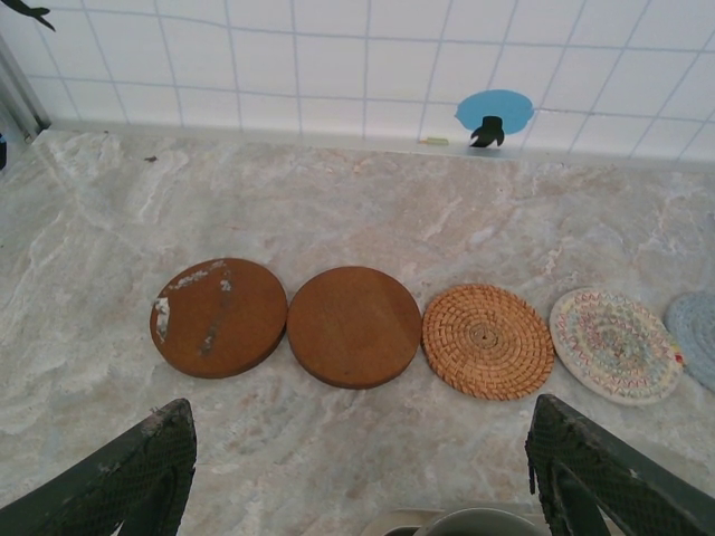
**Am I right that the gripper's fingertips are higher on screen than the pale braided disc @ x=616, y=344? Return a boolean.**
false

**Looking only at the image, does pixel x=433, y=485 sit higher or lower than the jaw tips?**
lower

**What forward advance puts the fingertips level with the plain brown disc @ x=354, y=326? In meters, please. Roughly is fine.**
0.22 m

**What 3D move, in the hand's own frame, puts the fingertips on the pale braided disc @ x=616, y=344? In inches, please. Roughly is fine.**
8 in to the right, 6 in down, 9 in forward

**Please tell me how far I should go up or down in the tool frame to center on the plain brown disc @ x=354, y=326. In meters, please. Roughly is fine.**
0.13 m down

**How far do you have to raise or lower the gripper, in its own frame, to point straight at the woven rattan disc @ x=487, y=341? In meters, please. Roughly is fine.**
0.14 m down

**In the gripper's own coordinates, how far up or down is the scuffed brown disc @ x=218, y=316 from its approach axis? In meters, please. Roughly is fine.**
0.12 m down

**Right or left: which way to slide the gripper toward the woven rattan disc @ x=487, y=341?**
right

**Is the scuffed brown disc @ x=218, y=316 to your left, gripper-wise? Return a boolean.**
true

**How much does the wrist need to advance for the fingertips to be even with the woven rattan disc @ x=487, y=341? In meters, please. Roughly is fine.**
0.22 m

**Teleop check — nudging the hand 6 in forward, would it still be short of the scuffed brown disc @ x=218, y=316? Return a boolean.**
true

